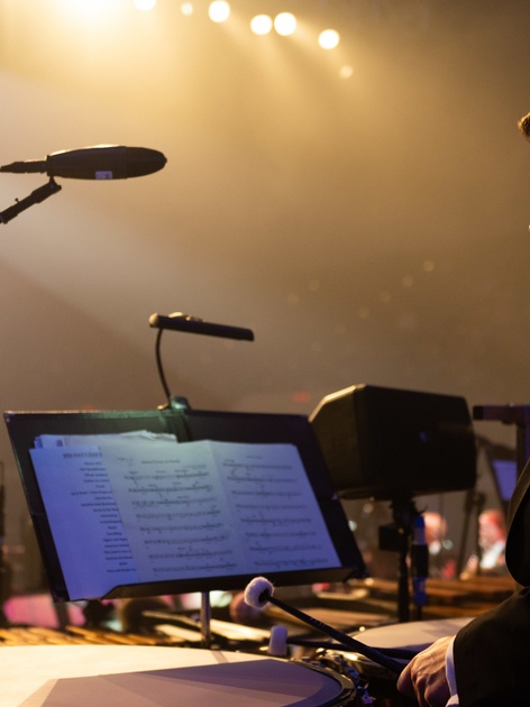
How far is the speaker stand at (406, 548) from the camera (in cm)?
297.9
